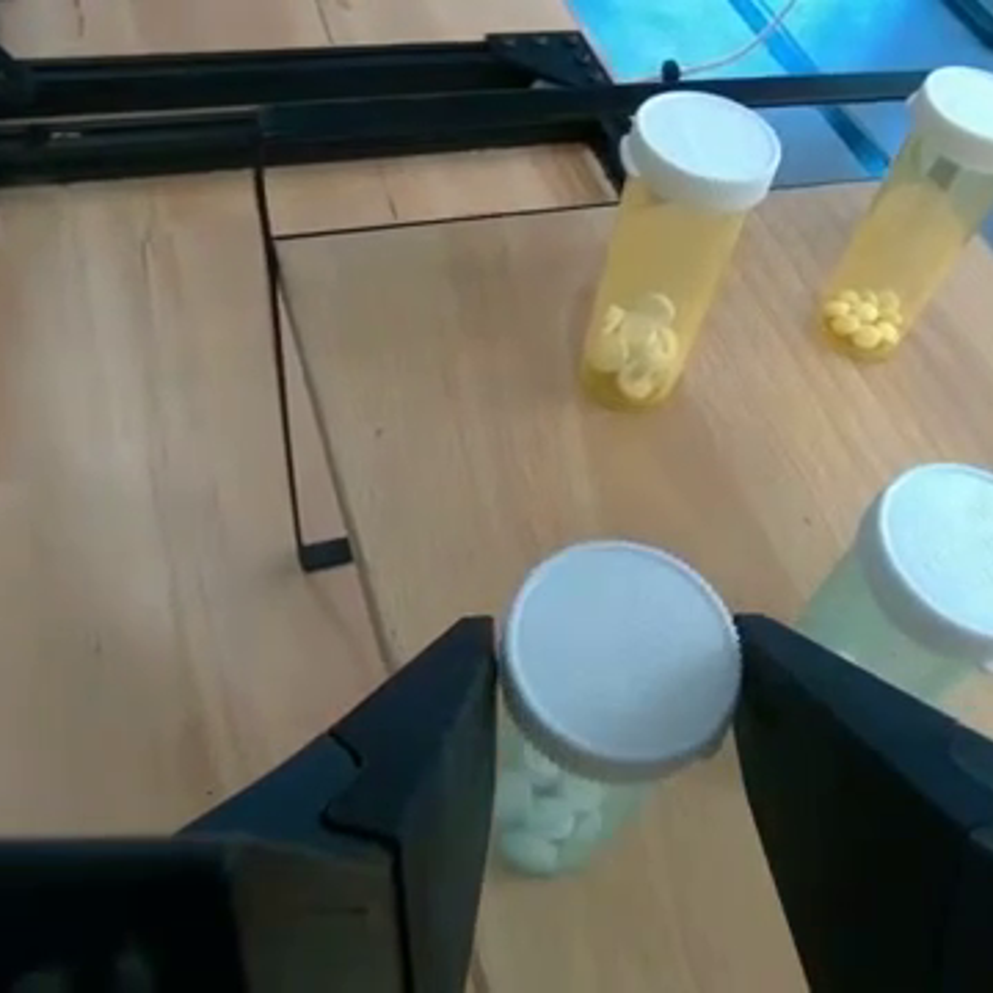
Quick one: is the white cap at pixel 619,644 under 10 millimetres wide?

No.

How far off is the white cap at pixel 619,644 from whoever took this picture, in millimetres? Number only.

97

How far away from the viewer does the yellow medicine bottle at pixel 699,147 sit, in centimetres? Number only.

15.3

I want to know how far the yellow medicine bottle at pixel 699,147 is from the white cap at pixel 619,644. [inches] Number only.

3.8

